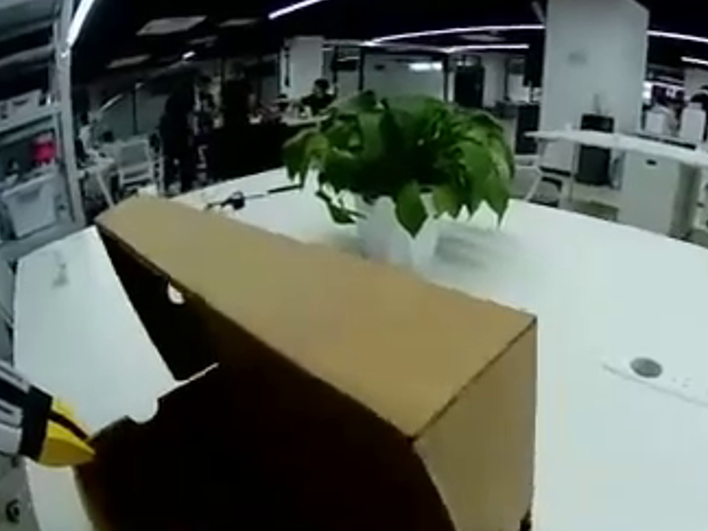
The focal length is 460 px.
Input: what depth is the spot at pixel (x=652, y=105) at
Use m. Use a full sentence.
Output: The spot at pixel (x=652, y=105) appears at a camera distance of 4.75 meters.
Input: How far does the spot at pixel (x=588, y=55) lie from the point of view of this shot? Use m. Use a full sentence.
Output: The spot at pixel (x=588, y=55) is at a depth of 4.71 meters.
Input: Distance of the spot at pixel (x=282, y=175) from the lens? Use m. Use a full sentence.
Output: From the look of it, the spot at pixel (x=282, y=175) is 1.77 meters from the camera.
